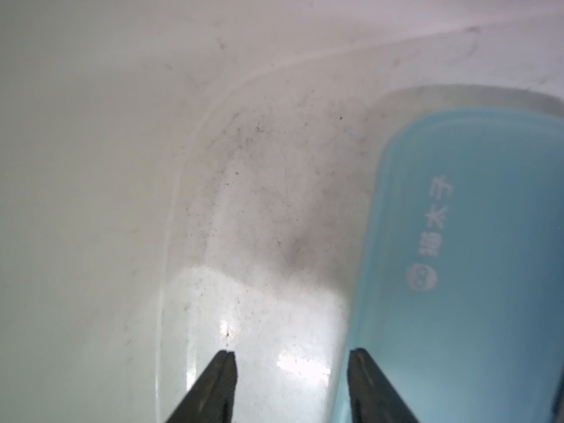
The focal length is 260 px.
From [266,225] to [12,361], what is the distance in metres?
0.17

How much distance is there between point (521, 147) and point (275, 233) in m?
0.10

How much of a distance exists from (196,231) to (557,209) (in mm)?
145

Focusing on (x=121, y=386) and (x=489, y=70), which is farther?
(x=121, y=386)

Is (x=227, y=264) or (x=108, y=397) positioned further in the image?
(x=108, y=397)

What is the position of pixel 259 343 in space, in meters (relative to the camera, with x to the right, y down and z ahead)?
(-0.011, 0.061, 0.127)

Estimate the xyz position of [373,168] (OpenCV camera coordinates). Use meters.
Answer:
(0.039, -0.017, 0.107)

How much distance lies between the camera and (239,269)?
0.408ft

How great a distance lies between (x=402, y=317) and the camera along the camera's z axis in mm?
104

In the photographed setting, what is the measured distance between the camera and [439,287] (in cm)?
10.0

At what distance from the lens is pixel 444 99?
0.10 meters

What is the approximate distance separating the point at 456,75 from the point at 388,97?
0.03 m

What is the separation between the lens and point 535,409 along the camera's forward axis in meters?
0.10

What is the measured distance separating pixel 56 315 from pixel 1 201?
64 mm

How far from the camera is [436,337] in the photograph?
101 millimetres

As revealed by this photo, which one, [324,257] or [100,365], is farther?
[100,365]

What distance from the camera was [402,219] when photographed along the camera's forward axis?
0.335 feet

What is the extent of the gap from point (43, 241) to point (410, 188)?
18.5 centimetres

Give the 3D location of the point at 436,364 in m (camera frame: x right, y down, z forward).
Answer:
(0.064, 0.060, 0.103)

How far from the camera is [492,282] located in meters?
0.09

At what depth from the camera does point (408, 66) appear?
0.323 feet
